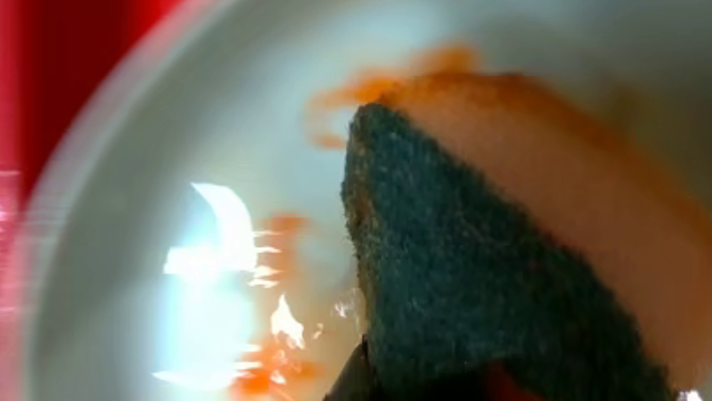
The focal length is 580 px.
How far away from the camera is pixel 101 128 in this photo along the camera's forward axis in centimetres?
9.5

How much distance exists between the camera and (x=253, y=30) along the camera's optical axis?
89mm

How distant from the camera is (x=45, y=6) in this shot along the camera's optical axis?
0.281ft

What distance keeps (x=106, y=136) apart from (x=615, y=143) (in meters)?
0.082

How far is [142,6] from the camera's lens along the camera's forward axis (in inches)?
3.45

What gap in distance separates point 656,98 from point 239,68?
6.6cm

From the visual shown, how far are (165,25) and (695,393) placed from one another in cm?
11.7

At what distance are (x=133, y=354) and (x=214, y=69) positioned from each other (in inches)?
2.30

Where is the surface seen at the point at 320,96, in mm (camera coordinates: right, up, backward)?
(-5, 17, -93)

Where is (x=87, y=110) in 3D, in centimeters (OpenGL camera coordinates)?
(-4.2, 1.4, -9.4)

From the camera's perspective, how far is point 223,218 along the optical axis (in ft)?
0.342

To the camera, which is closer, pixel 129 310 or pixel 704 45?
pixel 704 45

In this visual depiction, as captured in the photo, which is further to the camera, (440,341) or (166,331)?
(166,331)

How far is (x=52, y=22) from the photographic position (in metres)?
0.087

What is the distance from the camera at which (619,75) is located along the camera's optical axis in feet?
0.279

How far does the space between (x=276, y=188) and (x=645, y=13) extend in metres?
0.066

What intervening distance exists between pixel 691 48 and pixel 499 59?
0.097 ft

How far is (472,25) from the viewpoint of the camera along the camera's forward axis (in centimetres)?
8.5

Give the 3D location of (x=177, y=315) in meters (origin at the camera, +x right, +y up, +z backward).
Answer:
(-0.033, -0.021, -0.112)

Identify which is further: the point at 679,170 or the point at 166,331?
the point at 166,331

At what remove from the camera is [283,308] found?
11.0 cm
